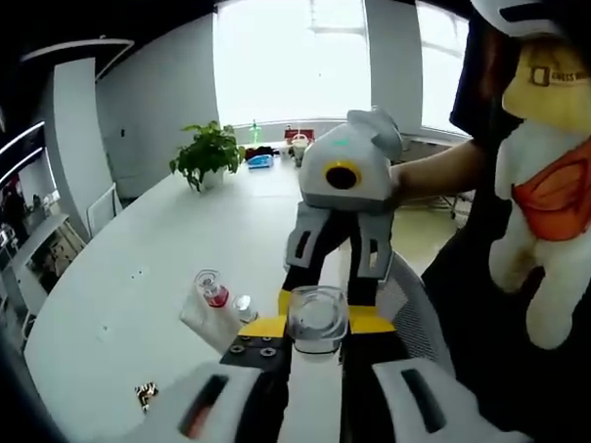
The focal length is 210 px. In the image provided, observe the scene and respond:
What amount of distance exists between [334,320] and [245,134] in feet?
8.327

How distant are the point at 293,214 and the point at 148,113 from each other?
2939 mm

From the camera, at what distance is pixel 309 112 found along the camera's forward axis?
214.5cm

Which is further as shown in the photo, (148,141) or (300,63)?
(148,141)

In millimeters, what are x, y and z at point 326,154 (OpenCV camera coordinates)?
(23, -51, 150)

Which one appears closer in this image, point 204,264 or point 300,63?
point 204,264

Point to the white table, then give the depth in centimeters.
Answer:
[133,280], 48.7 centimeters

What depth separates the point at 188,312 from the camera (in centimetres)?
22.3

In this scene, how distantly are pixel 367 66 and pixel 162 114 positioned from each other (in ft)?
8.790

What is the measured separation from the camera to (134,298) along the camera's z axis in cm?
42.8

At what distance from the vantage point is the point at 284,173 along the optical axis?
3.662 ft

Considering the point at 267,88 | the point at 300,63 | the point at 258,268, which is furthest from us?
the point at 267,88

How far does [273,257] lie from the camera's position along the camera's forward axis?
561 millimetres

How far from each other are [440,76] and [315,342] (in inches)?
116.10

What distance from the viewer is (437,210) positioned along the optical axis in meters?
2.104

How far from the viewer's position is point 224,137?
3.079 feet

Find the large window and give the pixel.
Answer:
(292, 57)

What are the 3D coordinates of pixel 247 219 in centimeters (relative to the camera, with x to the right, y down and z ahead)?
(-17.6, -0.7, 73.6)

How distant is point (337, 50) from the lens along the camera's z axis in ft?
5.551
